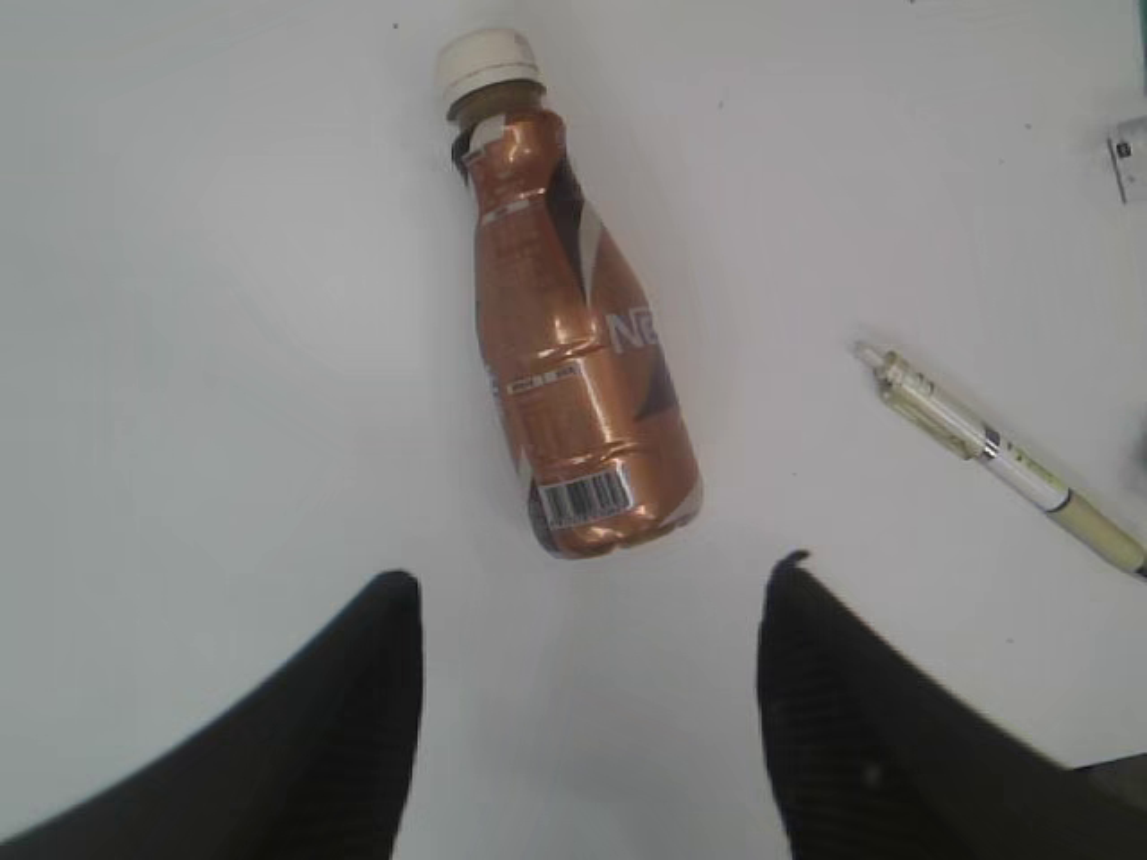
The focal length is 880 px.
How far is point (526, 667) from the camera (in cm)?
31.5
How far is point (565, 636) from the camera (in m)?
0.316
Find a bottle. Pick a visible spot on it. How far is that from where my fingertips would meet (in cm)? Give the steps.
Where the fingertips would meet: pixel (590, 632), depth ≈ 12.0 cm
Bottle: pixel (567, 335), depth ≈ 25.9 cm
Forward = object depth - fingertip depth = 25.9 - 12.0 = 13.9 cm
Right of the fingertips ≈ -0.4 cm
Down from the fingertips ≈ -5.1 cm
Straight-line distance = √(forward² + right² + down²) = √(13.9² + (-0.4)² + (-5.1)²) = 14.8 cm
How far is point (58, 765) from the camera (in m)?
0.301
